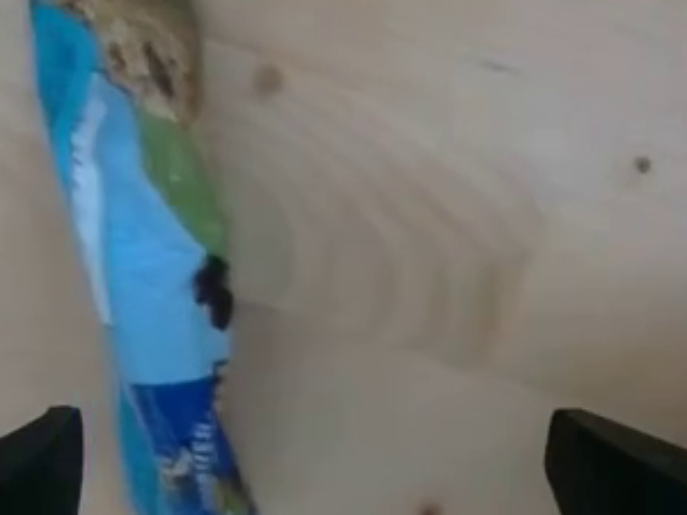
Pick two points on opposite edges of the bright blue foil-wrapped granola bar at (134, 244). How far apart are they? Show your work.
Actual size ≈ 2.4 cm
Endpoints: (84, 257), (224, 223)
Size in pixels = sqrt((224 - 84)^2 + (257 - 223)^2) = 144 px
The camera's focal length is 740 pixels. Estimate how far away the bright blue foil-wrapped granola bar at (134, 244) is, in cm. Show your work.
Distance from the camera = focal length * actual size / size in pixels = 740 * 2.4 / 144 = 12.3 cm
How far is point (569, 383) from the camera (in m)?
0.162
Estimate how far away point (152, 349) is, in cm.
12.4
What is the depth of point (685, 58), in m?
0.144
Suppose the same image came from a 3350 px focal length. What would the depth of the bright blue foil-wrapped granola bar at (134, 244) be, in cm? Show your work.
Distance from the camera = focal length * actual size / size in pixels = 3350 * 2.4 / 144 = 55.8 cm
